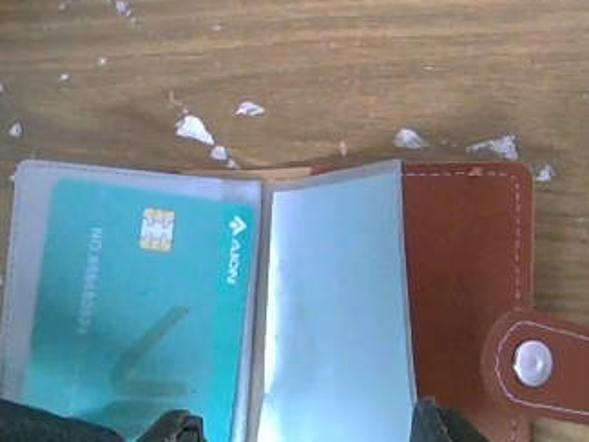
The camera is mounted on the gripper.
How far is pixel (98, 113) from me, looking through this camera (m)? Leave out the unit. 0.230
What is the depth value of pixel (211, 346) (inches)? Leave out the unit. 7.3
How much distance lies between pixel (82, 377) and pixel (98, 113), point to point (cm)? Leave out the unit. 9.0
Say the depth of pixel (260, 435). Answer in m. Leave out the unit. 0.185
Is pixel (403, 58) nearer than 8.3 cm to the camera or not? No
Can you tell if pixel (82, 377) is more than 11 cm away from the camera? Yes
